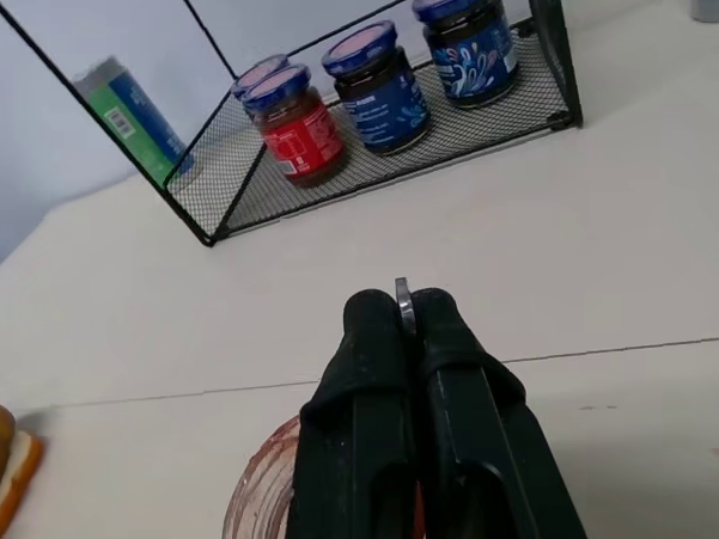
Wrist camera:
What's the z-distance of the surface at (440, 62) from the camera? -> 341 mm.
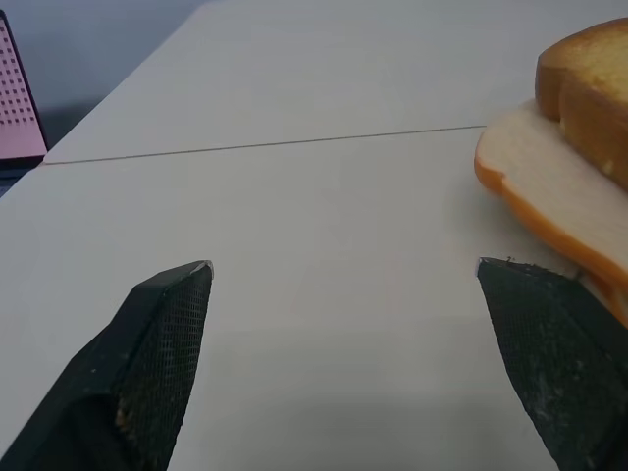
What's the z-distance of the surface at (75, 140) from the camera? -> 313 mm.
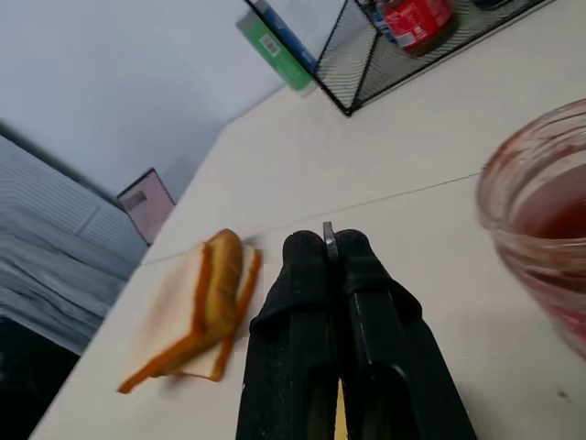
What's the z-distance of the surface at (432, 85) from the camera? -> 325 mm.
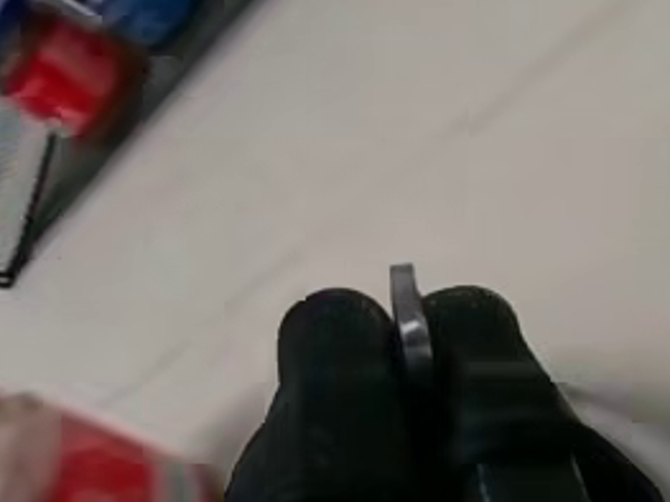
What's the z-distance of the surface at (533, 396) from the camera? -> 75 mm.
